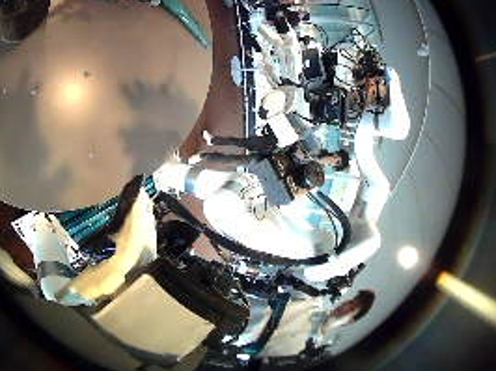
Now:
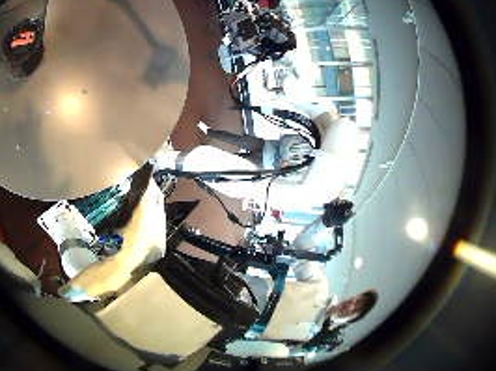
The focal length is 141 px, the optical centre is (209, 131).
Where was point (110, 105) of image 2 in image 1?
[118, 98]
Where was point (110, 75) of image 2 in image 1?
[125, 60]
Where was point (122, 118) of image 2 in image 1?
[129, 117]
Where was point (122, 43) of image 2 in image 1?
[145, 26]
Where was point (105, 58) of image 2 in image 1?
[122, 38]
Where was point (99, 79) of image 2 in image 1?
[110, 62]
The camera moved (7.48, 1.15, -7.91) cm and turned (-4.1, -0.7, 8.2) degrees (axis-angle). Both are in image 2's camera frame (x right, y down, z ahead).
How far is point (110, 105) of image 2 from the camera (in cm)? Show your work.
In image 1: (118, 98)
Lens distortion: too large to triangulate
Estimated depth: about 34.5 cm
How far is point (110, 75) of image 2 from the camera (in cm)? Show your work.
In image 1: (125, 60)
Lens distortion: too large to triangulate
Estimated depth: about 33.7 cm
